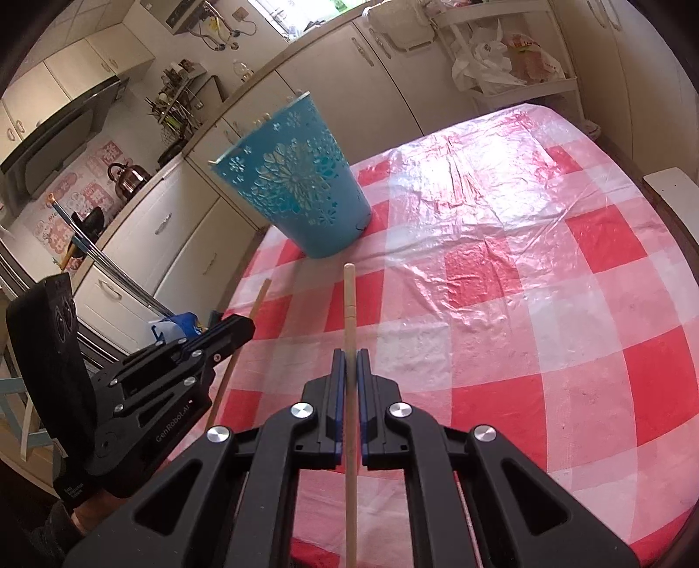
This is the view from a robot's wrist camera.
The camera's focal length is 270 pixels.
From where the picture was taken, the desk at pixel (546, 271) is about 0.147 meters away.
Between the spot at (496, 329) and the spot at (319, 247), the one that comes first in depth is the spot at (496, 329).
The distance from the camera to the spot at (325, 66) comes out to 0.743 meters.
The depth of the spot at (362, 292) is 0.235 meters.
